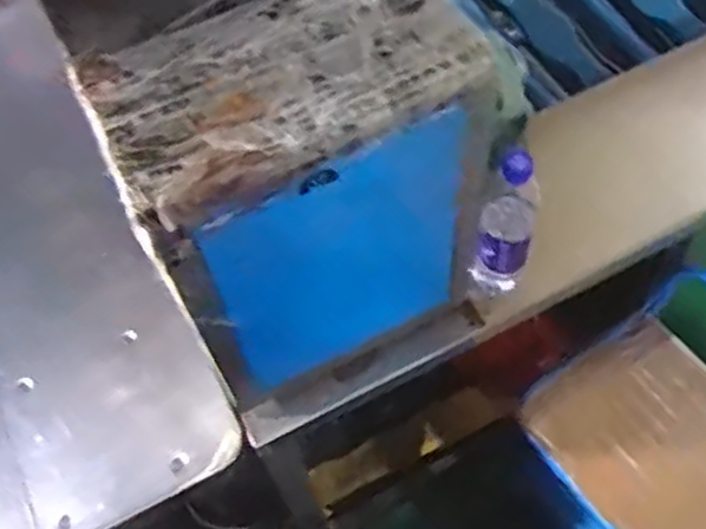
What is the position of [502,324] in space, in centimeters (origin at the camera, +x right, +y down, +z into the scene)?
(18.2, 7.3, 96.9)

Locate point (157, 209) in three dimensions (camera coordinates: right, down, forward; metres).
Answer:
(-0.137, -0.039, 0.562)

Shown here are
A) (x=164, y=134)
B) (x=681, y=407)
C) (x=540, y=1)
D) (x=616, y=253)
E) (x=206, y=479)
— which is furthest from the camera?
(x=540, y=1)

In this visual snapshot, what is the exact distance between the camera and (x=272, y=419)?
3.022ft

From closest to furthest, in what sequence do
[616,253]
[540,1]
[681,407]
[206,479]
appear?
1. [206,479]
2. [616,253]
3. [681,407]
4. [540,1]

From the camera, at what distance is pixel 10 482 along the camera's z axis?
0.91 metres

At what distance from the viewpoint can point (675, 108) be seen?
1.06 meters

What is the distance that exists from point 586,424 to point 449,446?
0.38 m

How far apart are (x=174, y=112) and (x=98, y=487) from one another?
1.583 feet

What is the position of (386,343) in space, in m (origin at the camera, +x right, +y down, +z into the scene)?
(0.040, 0.093, 0.941)

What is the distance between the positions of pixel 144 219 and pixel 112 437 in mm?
446

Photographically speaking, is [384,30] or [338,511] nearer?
[384,30]

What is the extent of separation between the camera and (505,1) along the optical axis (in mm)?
1352

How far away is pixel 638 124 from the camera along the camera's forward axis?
1056mm

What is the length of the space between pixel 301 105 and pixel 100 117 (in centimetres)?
15.4

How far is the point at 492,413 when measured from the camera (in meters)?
1.47

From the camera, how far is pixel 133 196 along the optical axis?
1.878 feet

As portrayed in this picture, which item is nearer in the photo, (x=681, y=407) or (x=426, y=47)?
(x=426, y=47)

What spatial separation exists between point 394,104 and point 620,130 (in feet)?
1.83

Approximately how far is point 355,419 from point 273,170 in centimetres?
87.3

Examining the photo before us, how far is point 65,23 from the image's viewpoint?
671mm

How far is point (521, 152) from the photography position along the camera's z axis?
0.77 metres
